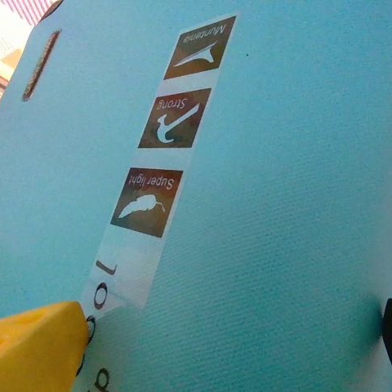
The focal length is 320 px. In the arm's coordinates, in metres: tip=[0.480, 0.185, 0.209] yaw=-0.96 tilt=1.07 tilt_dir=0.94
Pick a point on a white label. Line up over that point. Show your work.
White label: at (158, 147)
Spot straight below the gripper: (233, 318)
Offset right in the image ≈ -0.022 m
Offset up in the image ≈ 0.061 m
Image right, in the arm's axes = (cos(yaw), sin(yaw)) = (cos(-0.96), sin(-0.96)) = (0.574, -0.819)
Image up, in the arm's axes = (-sin(yaw), cos(yaw)) = (0.819, 0.574)
Move = offset right · image right + offset up · image up = -0.022 · (0.574, -0.819) + 0.061 · (0.819, 0.574) = (0.037, 0.053) m
Goal = tip + move = (0.480, 0.185) + (0.037, 0.053) = (0.517, 0.238) m
Distance to move = √(0.037² + 0.053²) = 0.065 m
Lined up before moving (within 0.02 m)? 0.065 ≥ 0.02, so no
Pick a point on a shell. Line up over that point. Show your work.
Shell: at (297, 204)
Spot straight below the gripper: (233, 318)
Offset right in the image ≈ 0.025 m
Offset up in the image ≈ 0.027 m
Image right, in the arm's axes = (cos(yaw), sin(yaw)) = (cos(-0.96), sin(-0.96)) = (0.574, -0.819)
Image up, in the arm's axes = (-sin(yaw), cos(yaw)) = (0.819, 0.574)
Move = offset right · image right + offset up · image up = 0.025 · (0.574, -0.819) + 0.027 · (0.819, 0.574) = (0.036, -0.005) m
Goal = tip + move = (0.480, 0.185) + (0.036, -0.005) = (0.516, 0.180) m
Distance to move = √(0.036² + (-0.005)²) = 0.036 m
Lined up before moving (within 0.02 m)? 0.036 ≥ 0.02, so no
